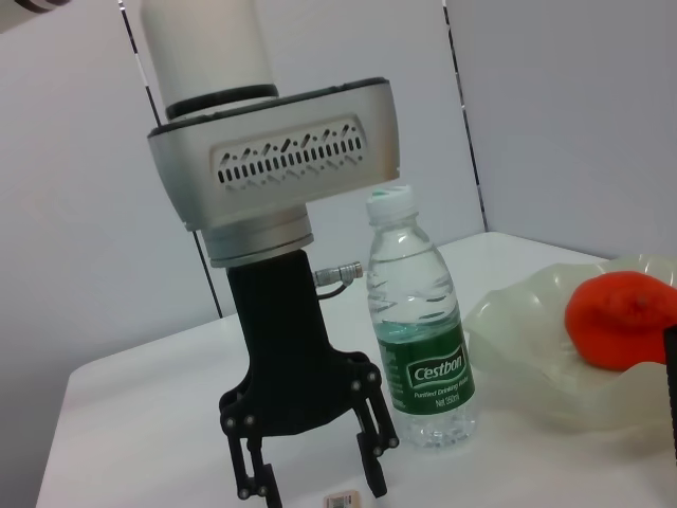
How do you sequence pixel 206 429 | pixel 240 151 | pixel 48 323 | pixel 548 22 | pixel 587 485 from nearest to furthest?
pixel 240 151 → pixel 587 485 → pixel 206 429 → pixel 548 22 → pixel 48 323

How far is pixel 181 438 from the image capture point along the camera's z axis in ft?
1.810

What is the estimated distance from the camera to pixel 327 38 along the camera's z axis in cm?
83.5

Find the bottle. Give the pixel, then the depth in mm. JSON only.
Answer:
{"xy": [420, 318], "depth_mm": 417}

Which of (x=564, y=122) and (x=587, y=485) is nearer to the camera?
(x=587, y=485)

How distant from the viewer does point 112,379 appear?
0.732m

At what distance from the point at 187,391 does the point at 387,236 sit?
1.083 feet

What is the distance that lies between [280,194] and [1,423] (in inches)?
27.17

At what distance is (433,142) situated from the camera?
2.978ft

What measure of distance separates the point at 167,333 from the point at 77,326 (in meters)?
0.110

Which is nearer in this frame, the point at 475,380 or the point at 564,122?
the point at 475,380

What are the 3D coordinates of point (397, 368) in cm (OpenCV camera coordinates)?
(3.5, 7.6, 43.0)

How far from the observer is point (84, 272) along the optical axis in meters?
0.808

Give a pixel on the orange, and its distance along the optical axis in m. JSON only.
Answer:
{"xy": [624, 318], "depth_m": 0.456}

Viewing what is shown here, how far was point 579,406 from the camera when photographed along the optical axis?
0.398 metres

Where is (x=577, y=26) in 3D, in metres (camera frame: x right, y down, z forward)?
(0.235, -0.232, 0.657)

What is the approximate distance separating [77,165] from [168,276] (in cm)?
17.5

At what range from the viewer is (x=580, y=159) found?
2.356ft

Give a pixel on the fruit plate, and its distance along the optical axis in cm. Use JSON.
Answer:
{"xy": [551, 360], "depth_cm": 51.3}

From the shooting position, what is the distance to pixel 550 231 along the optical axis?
2.668 feet
